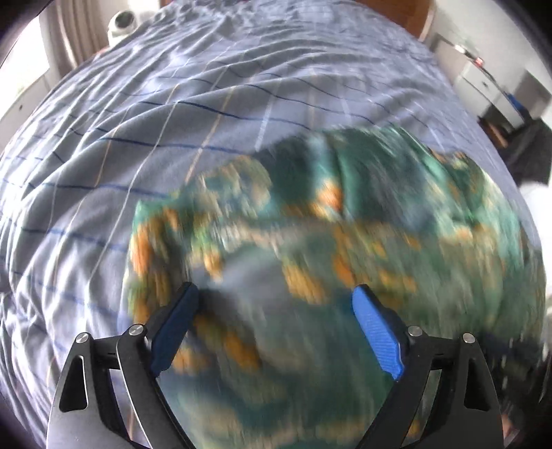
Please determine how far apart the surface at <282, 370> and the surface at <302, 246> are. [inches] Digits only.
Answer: 2.6
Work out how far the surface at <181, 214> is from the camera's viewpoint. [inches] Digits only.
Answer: 4.4
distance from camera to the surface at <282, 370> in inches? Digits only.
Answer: 3.3
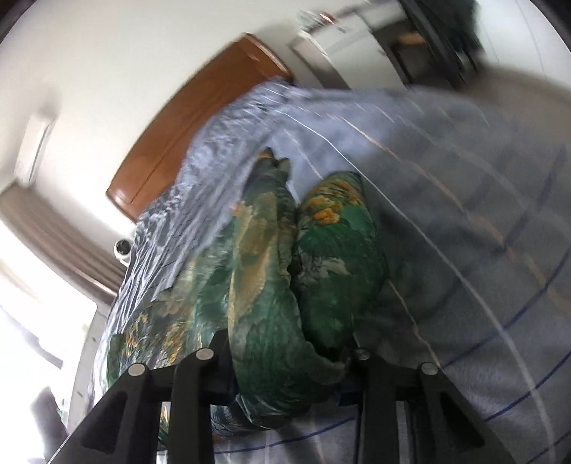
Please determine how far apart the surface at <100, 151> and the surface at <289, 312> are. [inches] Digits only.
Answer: 88.0
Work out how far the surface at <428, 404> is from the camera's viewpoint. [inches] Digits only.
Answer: 1.8
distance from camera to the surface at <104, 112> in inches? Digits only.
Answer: 50.3
